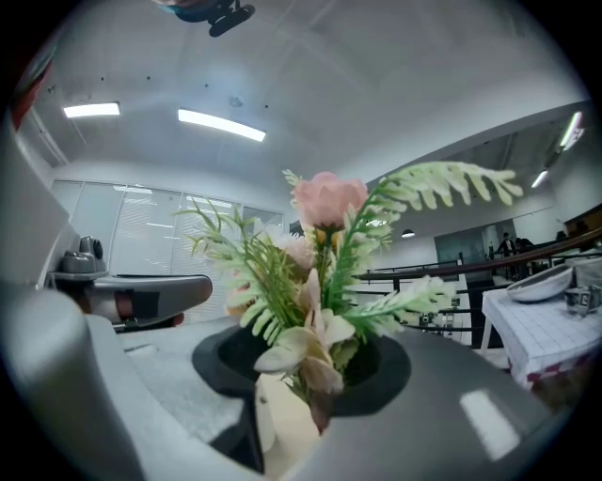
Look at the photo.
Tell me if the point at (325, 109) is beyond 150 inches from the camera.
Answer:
no
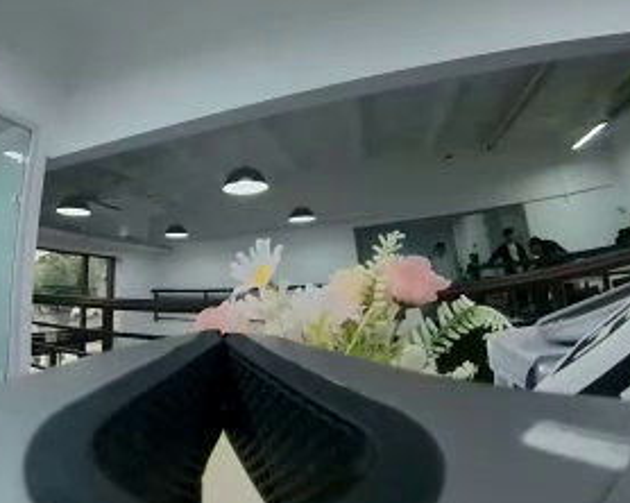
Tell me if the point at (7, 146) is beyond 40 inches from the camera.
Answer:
yes
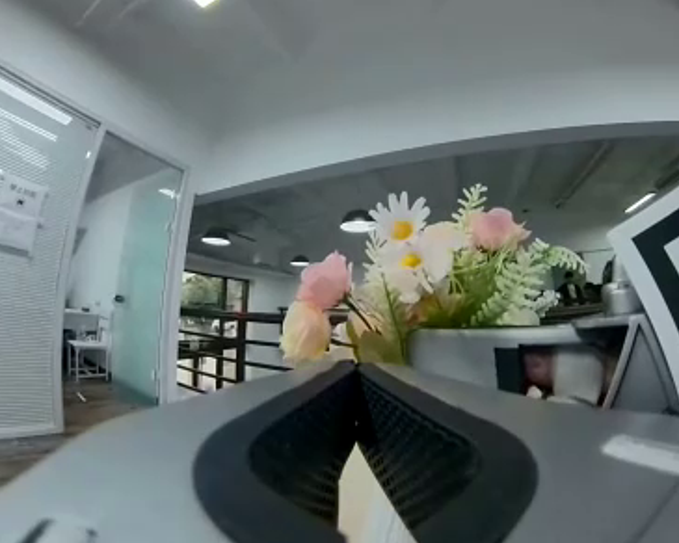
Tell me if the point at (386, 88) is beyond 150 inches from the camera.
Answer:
no
